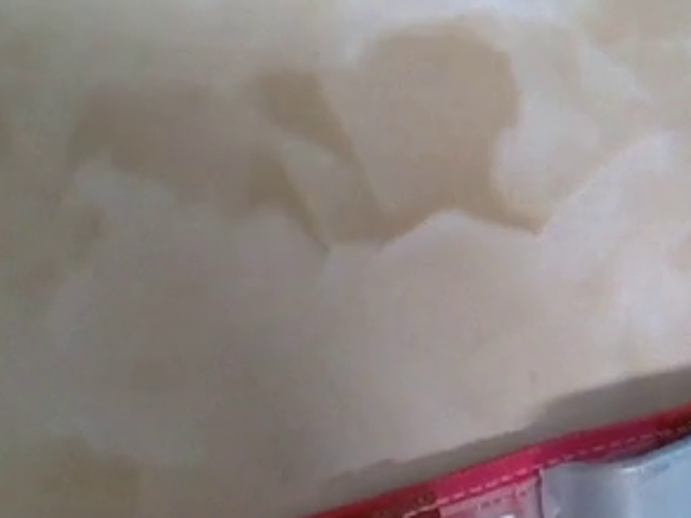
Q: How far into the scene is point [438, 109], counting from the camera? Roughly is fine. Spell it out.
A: twelve centimetres
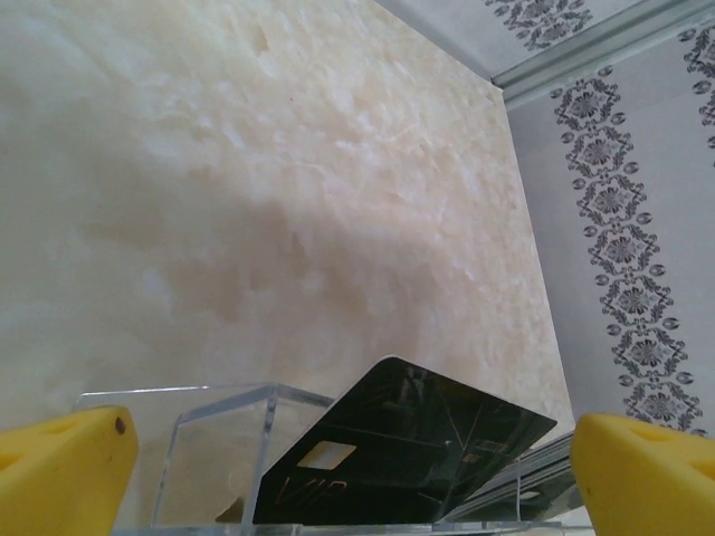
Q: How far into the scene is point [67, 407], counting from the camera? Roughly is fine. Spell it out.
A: thirteen centimetres
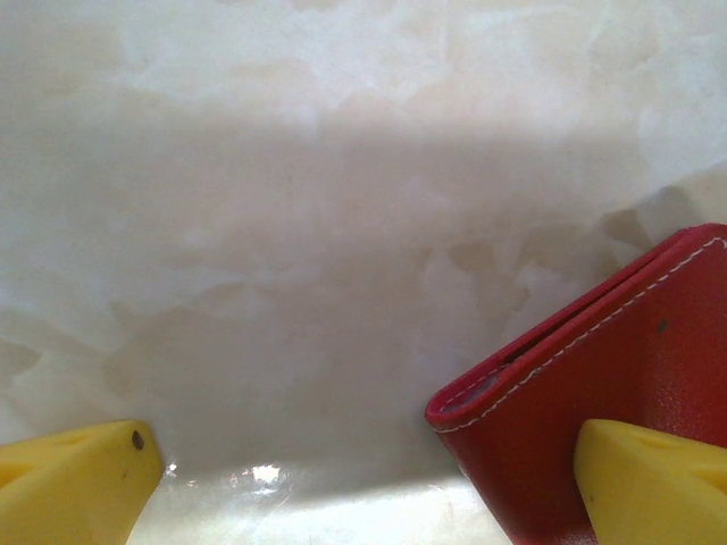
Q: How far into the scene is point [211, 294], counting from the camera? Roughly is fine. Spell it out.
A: nine centimetres
